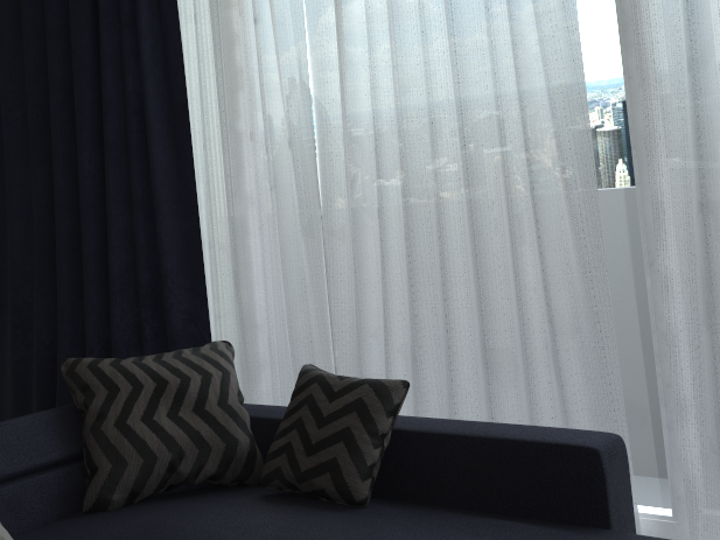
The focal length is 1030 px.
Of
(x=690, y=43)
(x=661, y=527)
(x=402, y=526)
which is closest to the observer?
(x=402, y=526)

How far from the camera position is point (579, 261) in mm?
3467

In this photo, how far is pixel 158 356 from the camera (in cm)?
341

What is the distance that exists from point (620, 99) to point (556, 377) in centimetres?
93

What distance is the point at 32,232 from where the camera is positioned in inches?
195

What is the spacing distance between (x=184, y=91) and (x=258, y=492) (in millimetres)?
1805

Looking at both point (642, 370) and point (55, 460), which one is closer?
point (55, 460)

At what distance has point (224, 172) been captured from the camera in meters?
4.23

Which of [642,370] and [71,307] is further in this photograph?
[71,307]

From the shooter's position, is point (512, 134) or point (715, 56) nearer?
point (715, 56)

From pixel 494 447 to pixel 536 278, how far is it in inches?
31.4

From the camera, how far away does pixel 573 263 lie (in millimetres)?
3499

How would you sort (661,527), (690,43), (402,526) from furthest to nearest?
(661,527)
(690,43)
(402,526)

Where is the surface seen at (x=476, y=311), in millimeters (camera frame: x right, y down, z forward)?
(401, 140, 3683)

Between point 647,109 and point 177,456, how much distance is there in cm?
179

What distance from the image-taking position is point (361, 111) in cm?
388

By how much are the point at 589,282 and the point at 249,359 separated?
58.8 inches

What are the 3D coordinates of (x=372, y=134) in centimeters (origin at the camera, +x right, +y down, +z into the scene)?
(5, -51, 390)

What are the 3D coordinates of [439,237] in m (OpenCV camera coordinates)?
(0.28, -0.12, 3.73)

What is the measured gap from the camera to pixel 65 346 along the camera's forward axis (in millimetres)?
4792

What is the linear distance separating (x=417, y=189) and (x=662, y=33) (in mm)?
1025

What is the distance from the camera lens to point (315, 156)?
4.01 m

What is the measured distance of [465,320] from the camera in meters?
3.76
